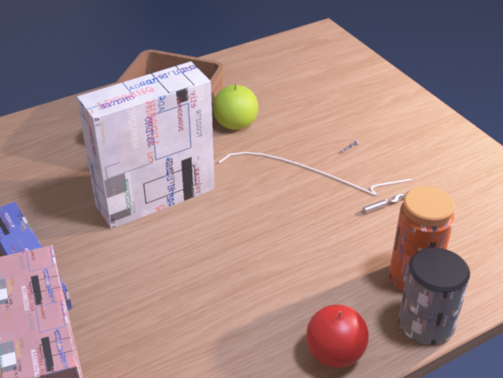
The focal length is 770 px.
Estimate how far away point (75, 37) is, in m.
3.208
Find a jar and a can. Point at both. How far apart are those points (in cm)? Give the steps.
Jar: at (420, 227), depth ≈ 96.6 cm
Can: at (433, 295), depth ≈ 91.9 cm
Difference in the image plane ≈ 7.9 cm
Depth difference = 96.6 - 91.9 = 4.7 cm
Straight-line distance = √(difference in the image plane² + depth difference²) = √(7.9² + 4.7²) = 9.2 cm
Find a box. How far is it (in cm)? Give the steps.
Location: (148, 142)
Edges: (88, 164), (211, 126)
Span in the image = √((211 - 88)² + (164 - 126)²) = 129 px
Physical span ≈ 18.6 cm
Depth = focal length × physical span / span in the image = 770 × 18.6 / 129 = 111.0 cm
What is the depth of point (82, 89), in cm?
291.6
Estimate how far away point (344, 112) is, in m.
1.370
